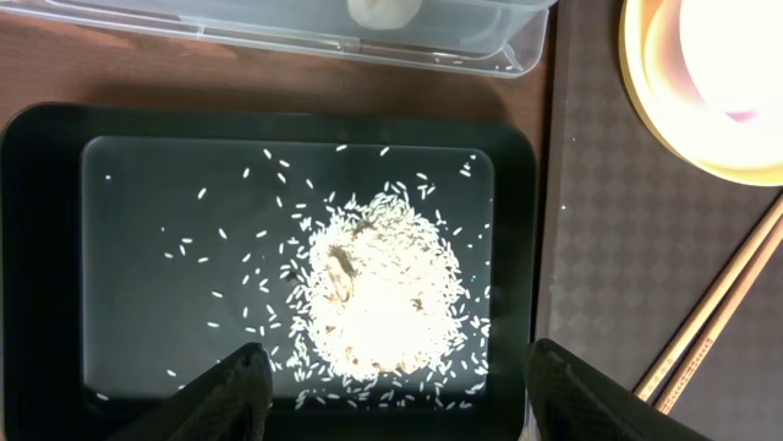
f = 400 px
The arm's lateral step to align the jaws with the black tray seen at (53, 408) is 19.0 cm to the left.
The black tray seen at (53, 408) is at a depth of 22.0 cm.
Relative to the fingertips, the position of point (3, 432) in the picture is lower.
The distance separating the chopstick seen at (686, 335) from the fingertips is 25.6 cm.
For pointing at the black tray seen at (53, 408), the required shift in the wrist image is down.
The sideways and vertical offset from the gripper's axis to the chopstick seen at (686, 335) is 19.2 cm to the right and 10.8 cm down.
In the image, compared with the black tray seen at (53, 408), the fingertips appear higher.
